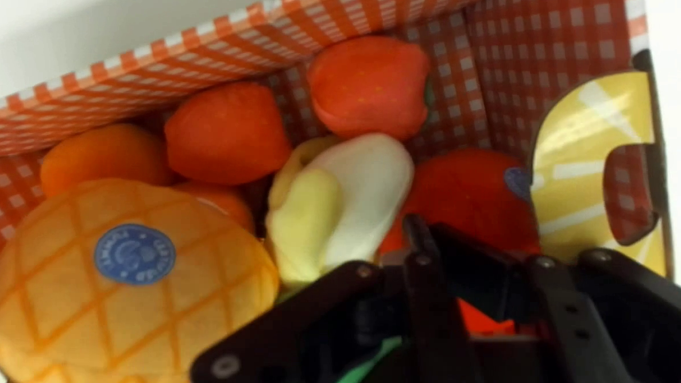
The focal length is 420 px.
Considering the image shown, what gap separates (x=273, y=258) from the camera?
6.78 inches

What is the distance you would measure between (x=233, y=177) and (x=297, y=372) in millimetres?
123

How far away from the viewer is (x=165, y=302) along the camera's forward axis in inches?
5.41

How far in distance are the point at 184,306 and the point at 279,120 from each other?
0.310 feet

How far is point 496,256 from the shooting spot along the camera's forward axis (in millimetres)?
127

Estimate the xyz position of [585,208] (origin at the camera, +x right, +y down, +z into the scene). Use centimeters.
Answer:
(7.6, 0.5, 13.0)

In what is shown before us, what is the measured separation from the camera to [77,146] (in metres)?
0.187

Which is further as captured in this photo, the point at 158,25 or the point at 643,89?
the point at 158,25

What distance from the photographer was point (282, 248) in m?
0.168

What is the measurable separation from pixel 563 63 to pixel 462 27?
0.252 feet

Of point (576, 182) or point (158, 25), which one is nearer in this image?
point (576, 182)

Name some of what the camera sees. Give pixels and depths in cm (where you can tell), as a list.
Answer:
- yellow slice (573, 170): 12.6 cm
- blue sticker (518, 182)
- fruit (467, 184): 18.2 cm
- basket (208, 57)

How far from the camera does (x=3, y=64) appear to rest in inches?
9.29

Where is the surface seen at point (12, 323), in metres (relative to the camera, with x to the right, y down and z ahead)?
(-0.096, 0.039, 0.125)

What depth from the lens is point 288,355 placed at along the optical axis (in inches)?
3.56

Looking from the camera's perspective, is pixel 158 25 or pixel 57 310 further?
pixel 158 25

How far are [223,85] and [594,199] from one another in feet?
0.496

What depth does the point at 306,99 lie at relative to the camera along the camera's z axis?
0.725 feet
